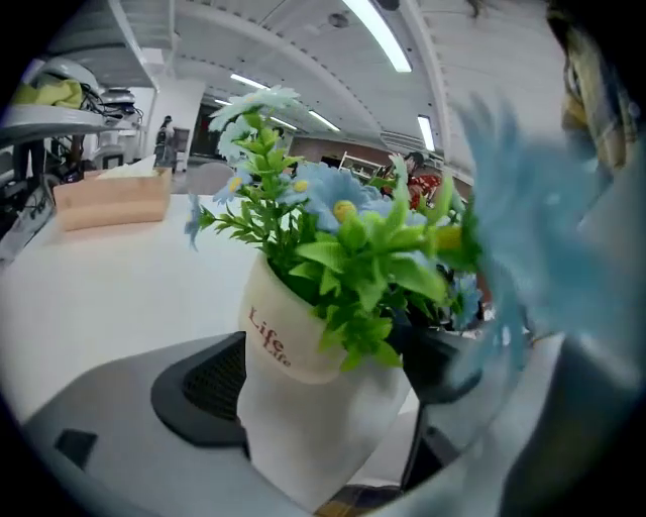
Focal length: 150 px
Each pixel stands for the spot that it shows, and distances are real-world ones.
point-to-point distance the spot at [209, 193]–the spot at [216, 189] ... 0.053 m.
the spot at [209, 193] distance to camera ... 0.808 m.
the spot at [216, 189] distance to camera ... 0.826 m.
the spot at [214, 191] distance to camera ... 0.822 m.
